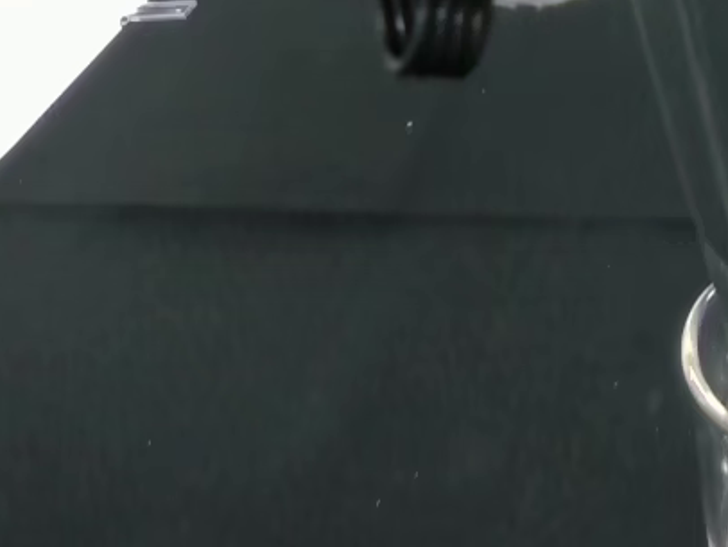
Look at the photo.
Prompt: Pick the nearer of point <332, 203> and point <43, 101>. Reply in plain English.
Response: Should be point <332, 203>.

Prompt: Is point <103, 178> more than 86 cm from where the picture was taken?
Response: no

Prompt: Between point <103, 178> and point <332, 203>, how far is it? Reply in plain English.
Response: roughly 13.4 cm

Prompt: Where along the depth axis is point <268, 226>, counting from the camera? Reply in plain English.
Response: I'd estimate 48.1 cm.

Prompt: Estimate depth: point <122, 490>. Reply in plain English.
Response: Roughly 38.5 cm from the viewpoint.

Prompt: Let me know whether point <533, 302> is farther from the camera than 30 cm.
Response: yes

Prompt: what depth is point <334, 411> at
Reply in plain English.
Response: Estimated at 38.7 cm.

